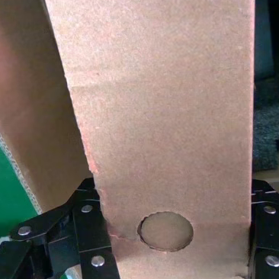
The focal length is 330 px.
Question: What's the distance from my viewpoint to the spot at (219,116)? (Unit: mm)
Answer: That's 103 millimetres.

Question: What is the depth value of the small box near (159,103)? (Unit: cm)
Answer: Somewhere near 10.4 centimetres.

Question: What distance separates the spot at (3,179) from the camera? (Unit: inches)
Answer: 56.0 inches, roughly.

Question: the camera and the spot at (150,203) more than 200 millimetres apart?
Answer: no

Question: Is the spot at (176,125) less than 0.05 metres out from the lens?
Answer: no

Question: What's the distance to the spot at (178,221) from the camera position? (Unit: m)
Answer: That's 0.120 metres.

